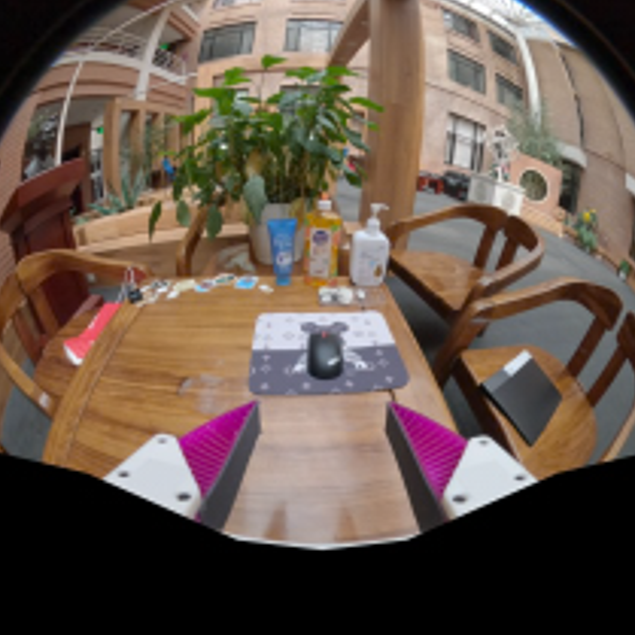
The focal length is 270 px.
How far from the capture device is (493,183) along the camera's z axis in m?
4.003

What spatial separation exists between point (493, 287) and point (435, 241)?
2.206 meters

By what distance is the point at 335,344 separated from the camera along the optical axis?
43.9 centimetres

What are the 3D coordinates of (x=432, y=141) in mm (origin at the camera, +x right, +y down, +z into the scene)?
(3022, -4610, 5340)

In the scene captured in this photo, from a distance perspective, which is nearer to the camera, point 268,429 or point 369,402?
point 268,429

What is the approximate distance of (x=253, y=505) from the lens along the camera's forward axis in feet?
0.785

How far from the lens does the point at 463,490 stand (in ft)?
0.215

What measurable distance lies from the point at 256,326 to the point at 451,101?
791.2cm

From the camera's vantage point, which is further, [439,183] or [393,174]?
[439,183]

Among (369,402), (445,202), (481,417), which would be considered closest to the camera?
(369,402)

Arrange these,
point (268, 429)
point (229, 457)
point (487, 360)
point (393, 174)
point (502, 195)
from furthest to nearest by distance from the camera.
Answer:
1. point (502, 195)
2. point (393, 174)
3. point (487, 360)
4. point (268, 429)
5. point (229, 457)

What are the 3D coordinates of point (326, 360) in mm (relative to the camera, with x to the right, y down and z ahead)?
(14, 66, 410)

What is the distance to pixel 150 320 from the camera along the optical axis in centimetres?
50.4

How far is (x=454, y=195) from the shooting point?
557.1 centimetres

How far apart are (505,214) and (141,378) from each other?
1.544 metres

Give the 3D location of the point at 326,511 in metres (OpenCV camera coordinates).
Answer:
(0.009, 0.219, 0.239)

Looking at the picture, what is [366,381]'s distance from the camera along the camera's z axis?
15.86 inches

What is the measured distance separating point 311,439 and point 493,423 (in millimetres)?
488

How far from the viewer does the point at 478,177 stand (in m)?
4.423

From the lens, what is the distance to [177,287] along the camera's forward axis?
2.024 feet

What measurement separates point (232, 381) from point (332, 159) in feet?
2.314

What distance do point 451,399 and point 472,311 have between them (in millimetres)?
615

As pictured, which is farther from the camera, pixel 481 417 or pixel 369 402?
pixel 481 417
